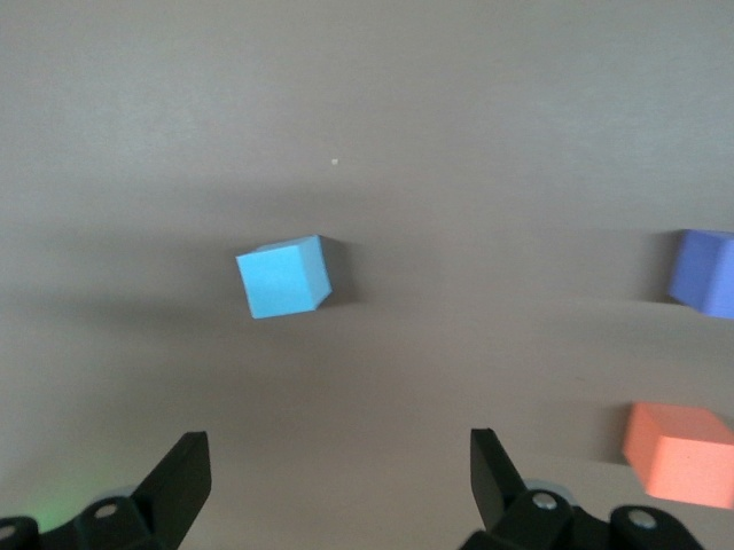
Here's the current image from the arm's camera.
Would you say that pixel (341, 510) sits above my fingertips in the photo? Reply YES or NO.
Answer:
NO.
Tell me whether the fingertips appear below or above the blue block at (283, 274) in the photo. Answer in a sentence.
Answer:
In the photo, the fingertips are below the blue block at (283, 274).
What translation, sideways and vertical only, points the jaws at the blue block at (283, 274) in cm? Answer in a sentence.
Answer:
The move is 6.2 centimeters to the left and 3.6 centimeters up.
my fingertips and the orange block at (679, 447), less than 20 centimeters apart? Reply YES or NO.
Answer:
NO.
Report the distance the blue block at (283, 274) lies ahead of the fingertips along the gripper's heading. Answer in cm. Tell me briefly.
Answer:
Roughly 22.9 centimeters.
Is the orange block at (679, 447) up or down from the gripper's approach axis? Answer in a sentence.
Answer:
To aim directly at the orange block at (679, 447), the end effector must shift, in its own frame, down.
